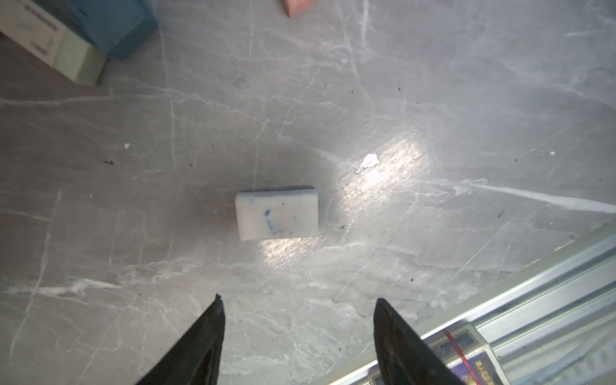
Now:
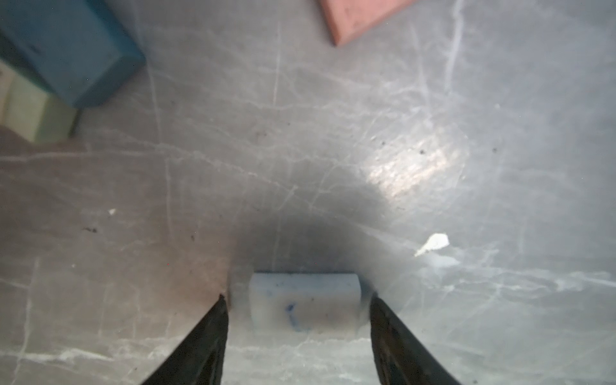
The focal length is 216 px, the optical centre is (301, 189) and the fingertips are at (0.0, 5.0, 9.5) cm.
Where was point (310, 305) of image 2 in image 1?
[282, 209]
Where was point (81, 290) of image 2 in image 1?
[96, 219]
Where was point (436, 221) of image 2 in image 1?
[368, 144]
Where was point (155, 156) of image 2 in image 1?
[163, 98]
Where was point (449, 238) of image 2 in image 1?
[378, 157]
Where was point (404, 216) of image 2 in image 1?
[345, 141]
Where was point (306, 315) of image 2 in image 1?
[279, 218]
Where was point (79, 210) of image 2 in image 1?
[100, 146]
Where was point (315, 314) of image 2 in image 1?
[286, 216]
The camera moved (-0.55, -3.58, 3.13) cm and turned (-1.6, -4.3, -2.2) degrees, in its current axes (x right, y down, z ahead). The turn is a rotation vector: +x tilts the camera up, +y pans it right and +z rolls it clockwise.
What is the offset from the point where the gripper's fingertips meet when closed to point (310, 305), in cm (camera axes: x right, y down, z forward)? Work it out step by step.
Same point in image 1: (282, 209)
Lens distortion: small
Corrected for the turn = (282, 209) rotated by (1.6, 4.3, 2.2) degrees = (298, 202)
Shift in y = 202 - 305 = -103 px
Pixels from centre = 202 - 189 = 13 px
Depth = (focal length * move down - pixels from centre * move ahead) / shift = (216 * (-3.58) - 13 * 3.13) / (-103) = (-773.28 - 40.69) / (-103) = -813.97 / (-103) = 7.9 cm
Right of the camera: about 0.3 cm
Down from the camera: about 4.0 cm
From the fingertips = (right, down, depth) - fingertips = (0.3, 4.0, 7.9) - (0.0, 5.0, 9.5) = (0.3, -1.0, -1.6) cm
Would closing now pinch that exact spot? maybe
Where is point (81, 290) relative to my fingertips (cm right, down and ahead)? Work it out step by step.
Same point in image 1: (96, 219)
Lens distortion: small
Corrected for the turn = (96, 219) rotated by (1.6, 4.3, 2.2) degrees = (125, 204)
Shift in y = 204 - 290 = -86 px
Pixels from centre = 204 - 189 = 15 px
Depth = (focal length * move down - pixels from centre * move ahead) / shift = (216 * (-3.58) - 15 * 3.13) / (-86) = (-773.28 - 46.95) / (-86) = -820.23 / (-86) = 9.5 cm
Right of the camera: about -9.7 cm
Down from the camera: about 4.2 cm
From the fingertips = (right, down, depth) - fingertips = (-9.7, 4.2, 9.5) - (0.0, 5.0, 9.5) = (-9.7, -0.8, 0.0) cm
Would closing now pinch that exact spot? no
